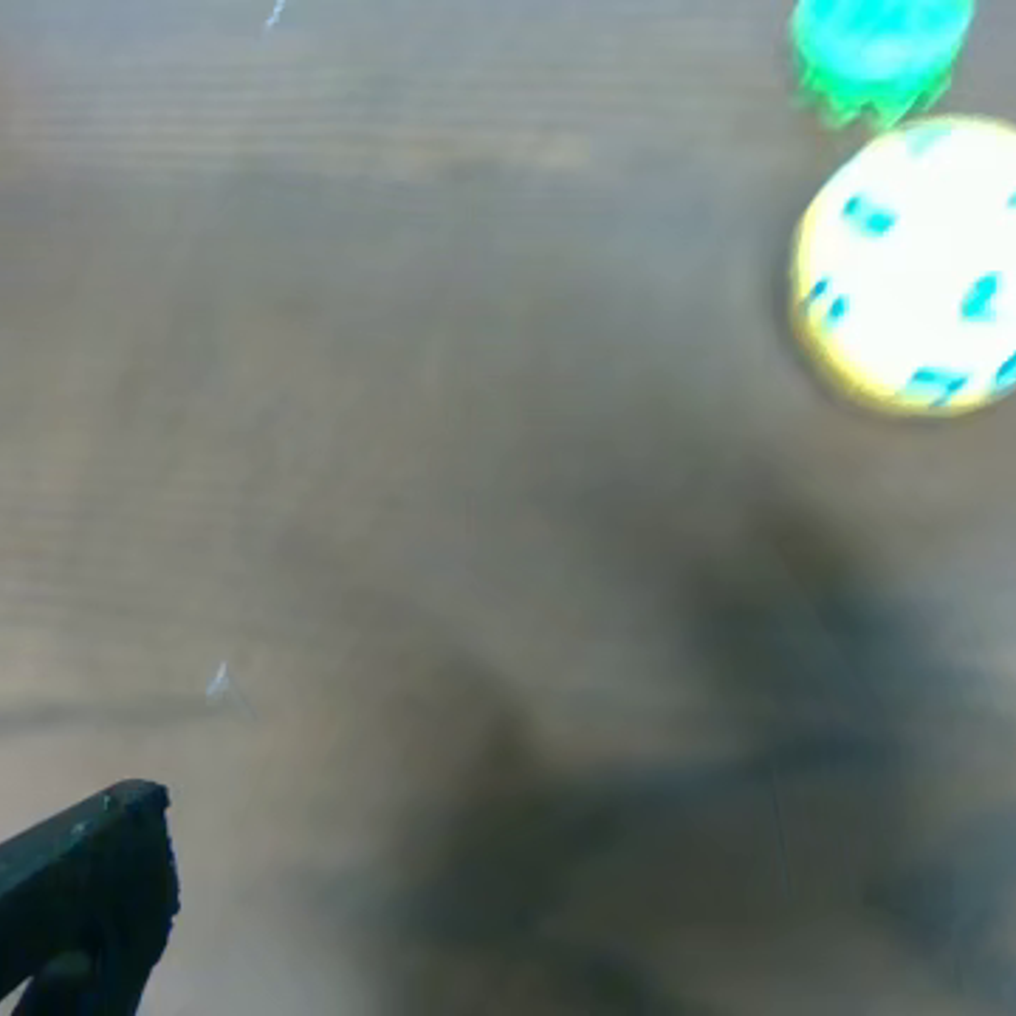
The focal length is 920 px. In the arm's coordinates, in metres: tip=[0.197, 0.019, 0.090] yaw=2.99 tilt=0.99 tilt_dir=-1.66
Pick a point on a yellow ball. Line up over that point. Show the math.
Yellow ball: at (944, 263)
Going straight down, the gripper lands at: (635, 938)
Offset right in the picture ≈ 0.068 m
Offset up in the picture ≈ 0.119 m
Picture right, in the arm's axes = (cos(yaw), sin(yaw)) = (cos(2.99), sin(2.99)) = (-0.989, 0.151)
Picture up, in the arm's axes = (-sin(yaw), cos(yaw)) = (-0.151, -0.989)
Move = offset right × picture right + offset up × picture up = 0.068 × (-0.989, 0.151) + 0.119 × (-0.151, -0.989) = (-0.085, -0.107) m
New position = tip + move = (0.197, 0.019) + (-0.085, -0.107) = (0.112, -0.088) m
Distance to move = √((-0.085)² + (-0.107)²) = 0.137 m
Lined up before moving (within 0.02 m)? 0.137 ≥ 0.02, so no
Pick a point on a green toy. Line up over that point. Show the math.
Green toy: at (876, 46)
Going straight down, the gripper lands at: (635, 938)
Offset right in the picture ≈ 0.078 m
Offset up in the picture ≈ 0.239 m
Picture right, in the arm's axes = (cos(yaw), sin(yaw)) = (cos(2.99), sin(2.99)) = (-0.989, 0.151)
Picture up, in the arm's axes = (-sin(yaw), cos(yaw)) = (-0.151, -0.989)
Move = offset right × picture right + offset up × picture up = 0.078 × (-0.989, 0.151) + 0.239 × (-0.151, -0.989) = (-0.113, -0.225) m
New position = tip + move = (0.197, 0.019) + (-0.113, -0.225) = (0.084, -0.206) m
Distance to move = √((-0.113)² + (-0.225)²) = 0.252 m
Lined up before moving (within 0.02 m)? 0.252 ≥ 0.02, so no
